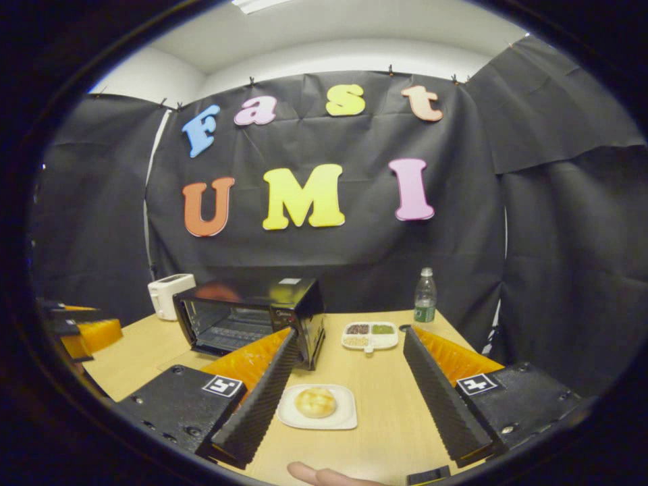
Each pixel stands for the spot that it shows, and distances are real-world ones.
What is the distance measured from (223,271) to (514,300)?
136.1 centimetres

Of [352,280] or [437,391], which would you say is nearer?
[437,391]

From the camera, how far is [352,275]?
0.880 meters

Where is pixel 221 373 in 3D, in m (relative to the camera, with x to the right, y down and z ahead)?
(-0.056, 0.075, 0.082)

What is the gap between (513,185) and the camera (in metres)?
0.626

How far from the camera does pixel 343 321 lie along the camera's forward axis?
71.3 centimetres

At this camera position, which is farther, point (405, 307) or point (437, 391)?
point (405, 307)

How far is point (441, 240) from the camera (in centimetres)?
82.1

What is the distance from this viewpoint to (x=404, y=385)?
0.344m

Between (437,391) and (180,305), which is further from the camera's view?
(180,305)

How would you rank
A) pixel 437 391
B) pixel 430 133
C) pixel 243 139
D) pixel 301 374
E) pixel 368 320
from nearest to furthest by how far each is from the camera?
1. pixel 437 391
2. pixel 301 374
3. pixel 368 320
4. pixel 430 133
5. pixel 243 139

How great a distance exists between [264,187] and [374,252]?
590 mm

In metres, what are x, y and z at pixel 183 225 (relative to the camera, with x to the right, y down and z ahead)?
(-0.756, -0.111, 0.975)

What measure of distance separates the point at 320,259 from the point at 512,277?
0.873 metres

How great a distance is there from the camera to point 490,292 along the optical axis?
0.756m

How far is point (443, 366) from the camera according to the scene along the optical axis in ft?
0.276

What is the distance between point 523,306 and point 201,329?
1.173m

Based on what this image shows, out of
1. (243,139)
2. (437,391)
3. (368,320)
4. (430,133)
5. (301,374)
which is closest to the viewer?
(437,391)

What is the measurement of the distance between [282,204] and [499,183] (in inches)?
40.69

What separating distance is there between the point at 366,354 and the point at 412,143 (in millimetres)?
963

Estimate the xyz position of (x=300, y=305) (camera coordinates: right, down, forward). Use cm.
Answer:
(-5.2, 14.6, 42.9)

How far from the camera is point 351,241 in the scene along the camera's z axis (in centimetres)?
87.9

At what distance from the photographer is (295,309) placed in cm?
40.5
